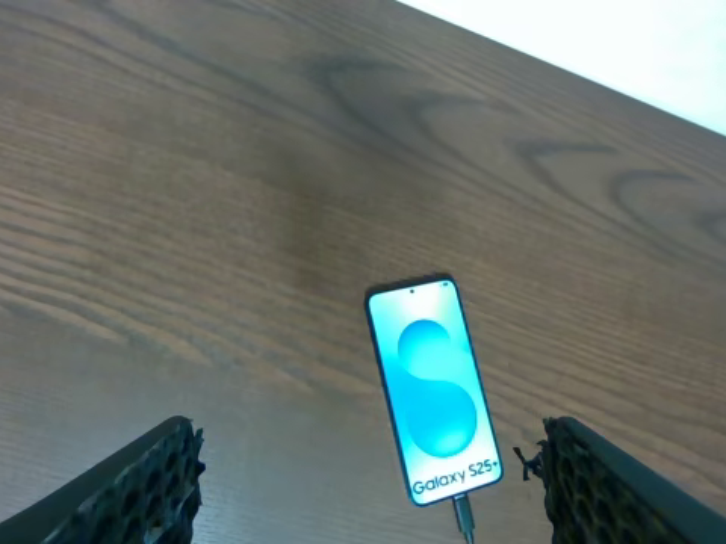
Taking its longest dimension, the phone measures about 16.1 cm.
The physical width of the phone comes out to 7.3 cm.
